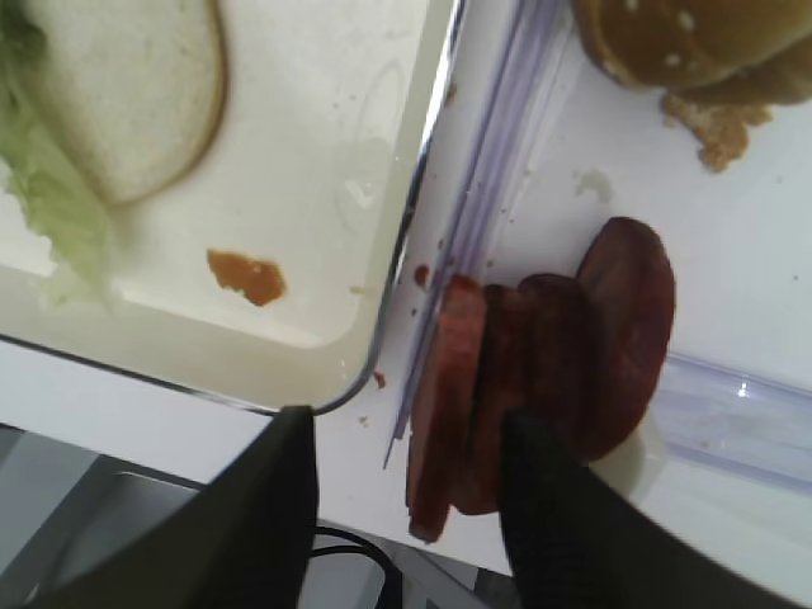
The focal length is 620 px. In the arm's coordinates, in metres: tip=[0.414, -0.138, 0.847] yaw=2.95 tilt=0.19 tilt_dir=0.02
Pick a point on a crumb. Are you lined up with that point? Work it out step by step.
Crumb: at (717, 126)
Where the gripper would land: (417, 425)
Gap right in the picture ≈ 0.065 m
Gap up in the picture ≈ 0.051 m
Picture right, in the arm's axes = (cos(yaw), sin(yaw)) = (cos(2.95), sin(2.95)) = (-0.982, 0.190)
Picture up, in the arm's axes = (-sin(yaw), cos(yaw)) = (-0.190, -0.982)
Move = gap right * picture right + gap up * picture up = 0.065 * (-0.982, 0.190) + 0.051 * (-0.190, -0.982) = (-0.074, -0.038) m
Target = tip + move = (0.414, -0.138) + (-0.074, -0.038) = (0.340, -0.176) m
Length of the move = sqrt((-0.074)^2 + (-0.038)^2) = 0.083 m
Lined up (within 0.02 m)? 0.083 >= 0.02, so no
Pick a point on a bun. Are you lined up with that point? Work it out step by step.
Bun: at (720, 51)
Where the gripper would land: (417, 425)
Gap right in the picture ≈ 0.043 m
Gap up in the picture ≈ 0.073 m
Picture right, in the arm's axes = (cos(yaw), sin(yaw)) = (cos(2.95), sin(2.95)) = (-0.982, 0.190)
Picture up, in the arm's axes = (-sin(yaw), cos(yaw)) = (-0.190, -0.982)
Move = gap right * picture right + gap up * picture up = 0.043 * (-0.982, 0.190) + 0.073 * (-0.190, -0.982) = (-0.056, -0.064) m
Target = tip + move = (0.414, -0.138) + (-0.056, -0.064) = (0.358, -0.202) m
Length of the move = sqrt((-0.056)^2 + (-0.064)^2) = 0.085 m
Lined up (within 0.02 m)? 0.085 >= 0.02, so no
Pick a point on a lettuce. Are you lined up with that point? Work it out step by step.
Lettuce: at (64, 209)
Where the gripper would land: (417, 425)
Gap right in the picture ≈ -0.098 m
Gap up in the picture ≈ 0.030 m
Picture right, in the arm's axes = (cos(yaw), sin(yaw)) = (cos(2.95), sin(2.95)) = (-0.982, 0.190)
Picture up, in the arm's axes = (-sin(yaw), cos(yaw)) = (-0.190, -0.982)
Move = gap right * picture right + gap up * picture up = -0.098 * (-0.982, 0.190) + 0.030 * (-0.190, -0.982) = (0.091, -0.048) m
Target = tip + move = (0.414, -0.138) + (0.091, -0.048) = (0.505, -0.186) m
Length of the move = sqrt(0.091^2 + (-0.048)^2) = 0.103 m
Lined up (within 0.02 m)? 0.103 >= 0.02, so no
